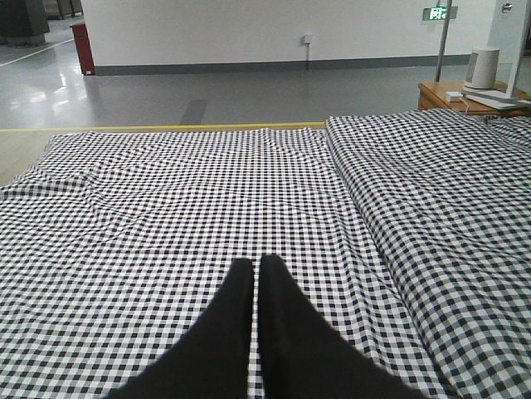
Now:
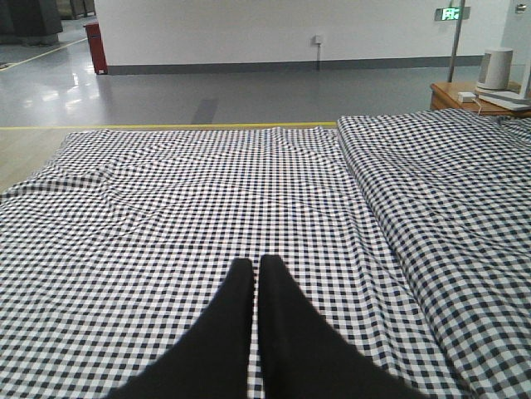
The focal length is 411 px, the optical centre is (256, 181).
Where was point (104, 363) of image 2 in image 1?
[85, 375]
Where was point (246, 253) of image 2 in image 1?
[233, 257]
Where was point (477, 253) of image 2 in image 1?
[464, 255]
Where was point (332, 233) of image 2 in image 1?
[320, 235]
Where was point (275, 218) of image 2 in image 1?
[262, 221]
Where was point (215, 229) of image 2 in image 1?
[201, 233]
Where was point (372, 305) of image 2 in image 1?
[360, 309]
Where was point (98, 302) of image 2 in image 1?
[79, 311]
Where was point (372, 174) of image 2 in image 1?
[360, 176]
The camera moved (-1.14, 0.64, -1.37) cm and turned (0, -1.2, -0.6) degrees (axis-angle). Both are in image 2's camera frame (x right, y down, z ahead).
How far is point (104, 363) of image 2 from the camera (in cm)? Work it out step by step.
Match in image 1: (85, 375)
Lens distortion: small
With the camera's turn undone = (85, 375) rotated by (0, 1.2, 0.6) degrees = (93, 372)
Disparity in x = 93 - 104 = -11 px
Pixels from centre = 93 - 256 = -163 px
Depth = (focal length * move right - pixels from centre * move ahead) / disparity = (411 * (-1.14) - (-163) * (-1.37)) / (-11) = (-468.54 - 223.31) / (-11) = -691.85 / (-11) = 62.9 cm
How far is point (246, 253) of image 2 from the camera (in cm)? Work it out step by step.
Match in image 1: (233, 257)
Lens distortion: small
With the camera's turn undone = (233, 257) rotated by (0, 1.2, 0.6) degrees = (241, 257)
Disparity in x = 241 - 246 = -5 px, too small to triangulate
Depth ~ 86.8 cm
